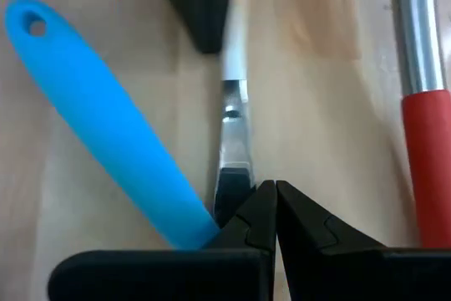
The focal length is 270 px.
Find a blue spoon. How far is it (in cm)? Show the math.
Location: (70, 73)
Edges: (83, 142), (133, 104)
Size in the image = sqrt((133 - 83)**2 + (142 - 104)**2) = 63 px
True size ~ 2.0 cm
Depth = focal length * true size / size in the image = 270 * 2.0 / 63 = 8.6 cm
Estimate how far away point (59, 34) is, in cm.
8.9
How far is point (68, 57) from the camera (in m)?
0.088
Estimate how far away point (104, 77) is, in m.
0.090
